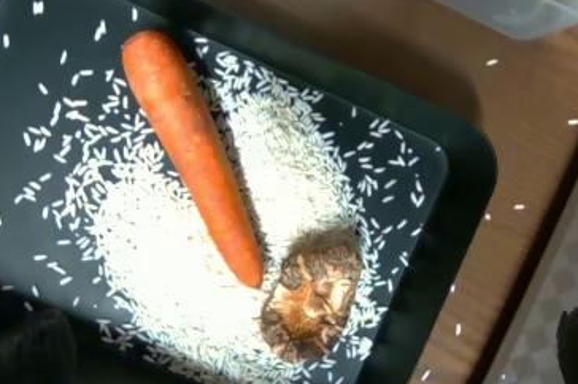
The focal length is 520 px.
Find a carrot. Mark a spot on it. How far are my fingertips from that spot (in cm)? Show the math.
Where the fingertips would meet: pixel (311, 335), depth ≈ 9.5 cm
Carrot: pixel (157, 72), depth ≈ 23.8 cm
Forward = object depth - fingertip depth = 23.8 - 9.5 = 14.3 cm
Right of the fingertips ≈ -7.3 cm
Down from the fingertips ≈ -7.1 cm
Total distance = √(forward² + right² + down²) = √(14.3² + (-7.3)² + (-7.1)²) = 17.6 cm
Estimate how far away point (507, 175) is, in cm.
28.6
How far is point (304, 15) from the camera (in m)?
0.275
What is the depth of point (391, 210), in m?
0.277
